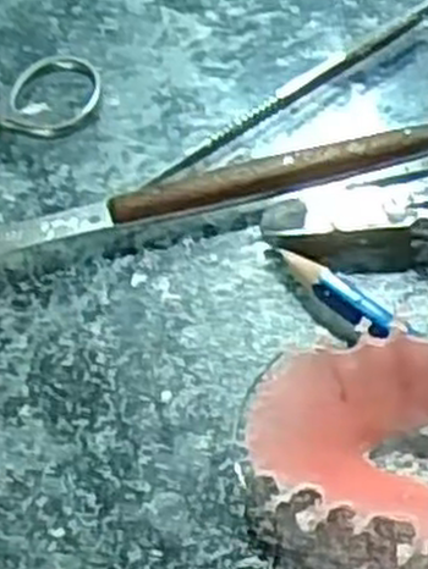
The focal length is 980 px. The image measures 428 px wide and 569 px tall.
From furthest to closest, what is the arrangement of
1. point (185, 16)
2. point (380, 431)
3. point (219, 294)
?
point (185, 16) → point (219, 294) → point (380, 431)

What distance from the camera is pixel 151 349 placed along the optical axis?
0.717 ft

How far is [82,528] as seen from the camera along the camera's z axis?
196mm

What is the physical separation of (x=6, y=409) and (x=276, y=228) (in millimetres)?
74

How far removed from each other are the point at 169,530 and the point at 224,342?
0.044 meters

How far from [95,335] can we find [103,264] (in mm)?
20

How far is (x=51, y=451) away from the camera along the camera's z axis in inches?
8.12

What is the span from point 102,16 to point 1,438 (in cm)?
13.7

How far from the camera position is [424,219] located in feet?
0.730

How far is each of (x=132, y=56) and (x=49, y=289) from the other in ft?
0.263

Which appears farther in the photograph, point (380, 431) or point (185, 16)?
point (185, 16)

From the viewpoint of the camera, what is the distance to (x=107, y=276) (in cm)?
23.2

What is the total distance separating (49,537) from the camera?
195 millimetres

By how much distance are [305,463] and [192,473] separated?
2.5 centimetres

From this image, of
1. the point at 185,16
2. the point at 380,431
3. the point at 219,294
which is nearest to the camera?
the point at 380,431

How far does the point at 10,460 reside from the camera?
206mm

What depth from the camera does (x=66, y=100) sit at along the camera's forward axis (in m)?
0.268

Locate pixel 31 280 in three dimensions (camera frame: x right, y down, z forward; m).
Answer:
(-0.042, -0.001, 0.233)

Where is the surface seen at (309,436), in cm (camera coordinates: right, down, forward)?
(1.9, 3.1, 19.6)

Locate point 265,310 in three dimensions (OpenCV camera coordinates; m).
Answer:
(0.012, 0.006, 0.220)

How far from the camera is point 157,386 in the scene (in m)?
0.213

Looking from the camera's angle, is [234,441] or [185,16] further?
[185,16]
